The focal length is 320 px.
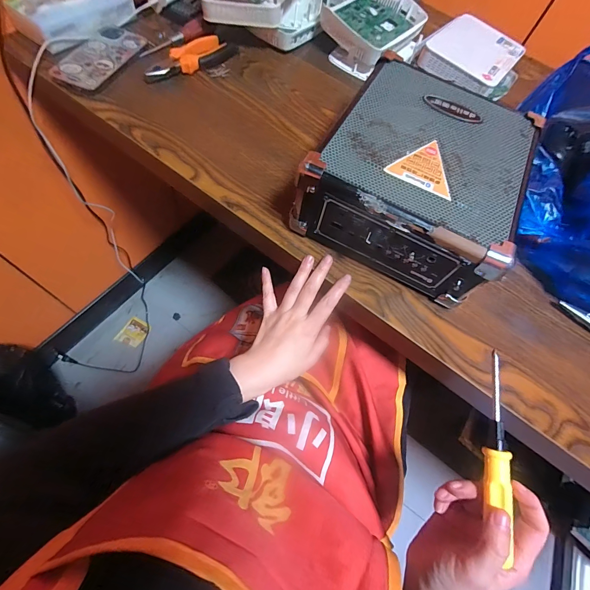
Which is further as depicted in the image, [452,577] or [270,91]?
[270,91]

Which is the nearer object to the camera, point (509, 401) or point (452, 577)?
point (452, 577)

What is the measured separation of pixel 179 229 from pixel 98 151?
1.307ft

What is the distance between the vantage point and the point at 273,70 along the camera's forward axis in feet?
1.647

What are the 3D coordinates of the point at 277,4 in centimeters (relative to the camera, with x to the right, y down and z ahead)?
(-2.5, -41.8, 45.8)

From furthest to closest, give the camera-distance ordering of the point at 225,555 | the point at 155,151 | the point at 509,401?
the point at 155,151 > the point at 509,401 > the point at 225,555

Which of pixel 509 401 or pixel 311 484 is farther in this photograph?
pixel 509 401

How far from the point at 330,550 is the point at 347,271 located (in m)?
0.257

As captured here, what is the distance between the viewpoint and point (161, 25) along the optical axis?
52.8 cm

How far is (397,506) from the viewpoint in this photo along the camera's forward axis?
1.279 ft

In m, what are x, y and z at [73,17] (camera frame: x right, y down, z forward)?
(-0.297, -0.373, 0.428)

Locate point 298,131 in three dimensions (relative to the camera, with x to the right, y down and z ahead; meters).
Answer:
(0.004, -0.232, 0.454)

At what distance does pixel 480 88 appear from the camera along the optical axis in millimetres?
450

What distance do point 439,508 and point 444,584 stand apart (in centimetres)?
4.8

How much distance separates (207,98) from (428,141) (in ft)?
1.029

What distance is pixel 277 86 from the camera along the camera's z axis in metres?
0.489

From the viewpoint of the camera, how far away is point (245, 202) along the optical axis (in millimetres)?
391

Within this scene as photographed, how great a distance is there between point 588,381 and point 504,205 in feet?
0.724

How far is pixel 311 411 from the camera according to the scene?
0.366 meters

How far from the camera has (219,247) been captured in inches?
44.03

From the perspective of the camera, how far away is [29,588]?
146mm

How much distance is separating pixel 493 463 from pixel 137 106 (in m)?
0.567

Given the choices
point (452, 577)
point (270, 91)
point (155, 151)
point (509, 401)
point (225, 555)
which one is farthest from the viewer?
point (270, 91)
